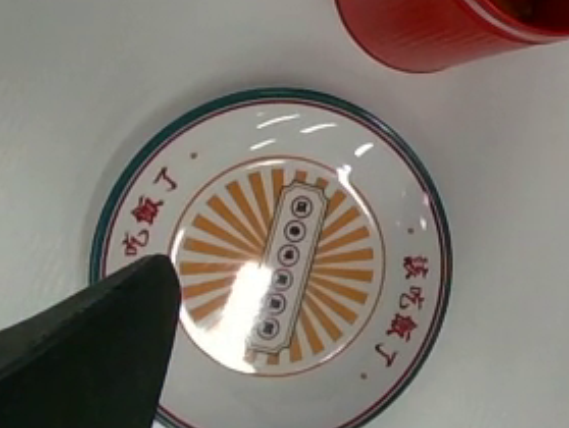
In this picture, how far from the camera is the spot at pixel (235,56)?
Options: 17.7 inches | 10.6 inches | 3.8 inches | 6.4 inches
17.7 inches
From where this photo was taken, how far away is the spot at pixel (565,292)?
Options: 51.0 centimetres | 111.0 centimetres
51.0 centimetres
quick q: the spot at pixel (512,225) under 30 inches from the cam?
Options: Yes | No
Yes
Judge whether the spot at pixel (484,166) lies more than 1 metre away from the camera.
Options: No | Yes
No
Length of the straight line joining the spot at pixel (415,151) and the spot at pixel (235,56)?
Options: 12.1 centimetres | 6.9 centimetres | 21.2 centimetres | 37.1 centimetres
12.1 centimetres
